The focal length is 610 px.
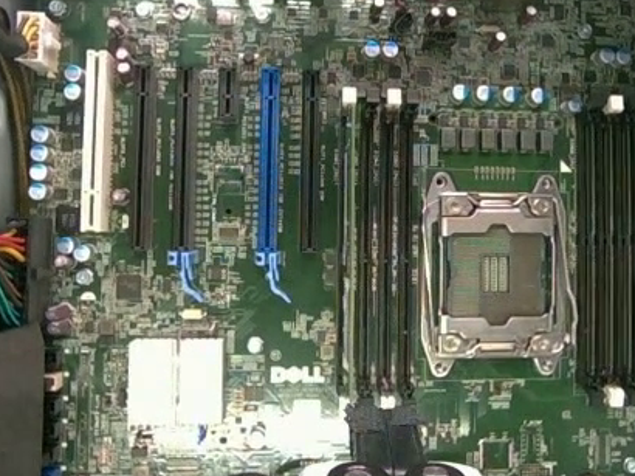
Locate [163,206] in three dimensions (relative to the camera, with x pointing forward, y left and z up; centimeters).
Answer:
(30.5, 7.6, 1.6)

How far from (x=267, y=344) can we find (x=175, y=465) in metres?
0.073

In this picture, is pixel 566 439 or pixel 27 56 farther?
pixel 566 439

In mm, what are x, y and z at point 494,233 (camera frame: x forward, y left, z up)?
(308, -91, 2)

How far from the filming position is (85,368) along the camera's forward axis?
0.305 m

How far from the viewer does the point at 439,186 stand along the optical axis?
0.309 m

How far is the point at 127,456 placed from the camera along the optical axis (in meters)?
0.307

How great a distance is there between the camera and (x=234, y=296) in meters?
0.307

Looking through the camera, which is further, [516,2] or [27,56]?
[516,2]

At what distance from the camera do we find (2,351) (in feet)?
0.801

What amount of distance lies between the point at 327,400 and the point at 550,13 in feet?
0.765

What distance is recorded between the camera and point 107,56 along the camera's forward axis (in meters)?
0.291

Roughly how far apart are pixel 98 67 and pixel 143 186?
6.0 cm

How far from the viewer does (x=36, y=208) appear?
11.92 inches

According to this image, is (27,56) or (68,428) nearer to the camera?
(27,56)

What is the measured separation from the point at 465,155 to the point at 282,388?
149 millimetres

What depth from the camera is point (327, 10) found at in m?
0.307

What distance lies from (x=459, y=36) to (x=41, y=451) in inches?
11.07

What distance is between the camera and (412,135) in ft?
1.002

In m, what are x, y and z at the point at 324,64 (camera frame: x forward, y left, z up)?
(0.307, -0.004, 0.089)

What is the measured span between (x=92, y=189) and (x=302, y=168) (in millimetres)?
100
